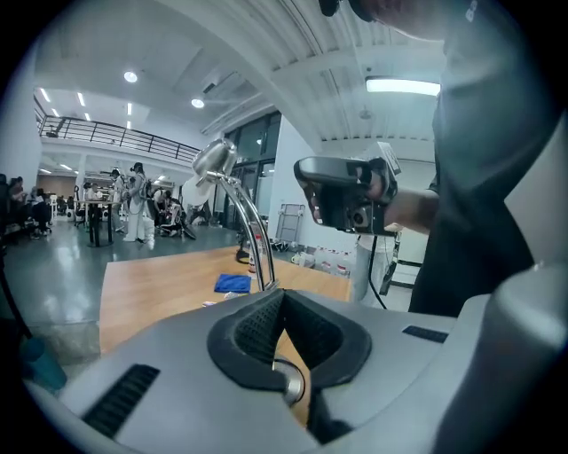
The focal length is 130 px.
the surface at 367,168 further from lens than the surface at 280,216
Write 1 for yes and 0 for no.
0
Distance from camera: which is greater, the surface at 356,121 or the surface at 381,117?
surface at 356,121
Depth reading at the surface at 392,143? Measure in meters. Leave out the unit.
2.06
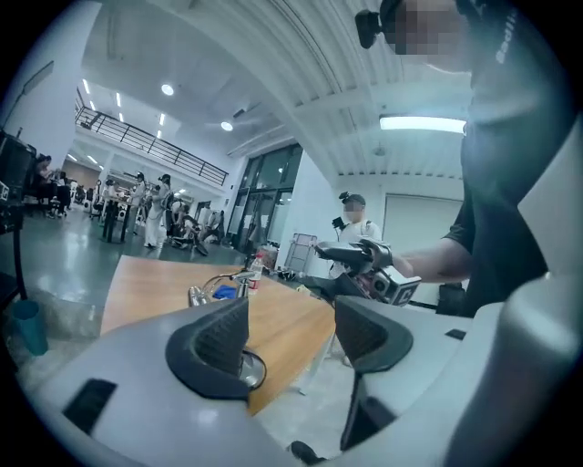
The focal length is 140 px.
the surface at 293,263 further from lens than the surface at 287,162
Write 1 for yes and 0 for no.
0
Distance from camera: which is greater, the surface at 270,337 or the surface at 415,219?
surface at 415,219
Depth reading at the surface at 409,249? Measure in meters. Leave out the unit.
2.18
